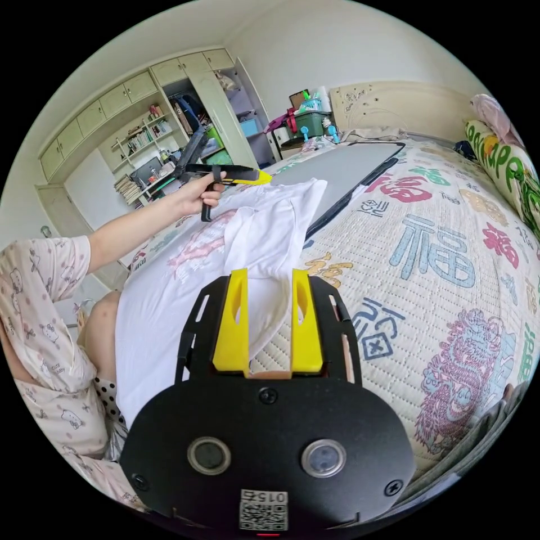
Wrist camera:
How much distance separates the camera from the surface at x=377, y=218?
about 0.21m
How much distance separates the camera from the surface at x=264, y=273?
about 0.20m
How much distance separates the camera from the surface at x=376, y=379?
about 0.09m
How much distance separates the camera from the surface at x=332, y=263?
about 0.19m
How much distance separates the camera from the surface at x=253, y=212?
about 0.33m
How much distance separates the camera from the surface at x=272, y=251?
about 0.22m
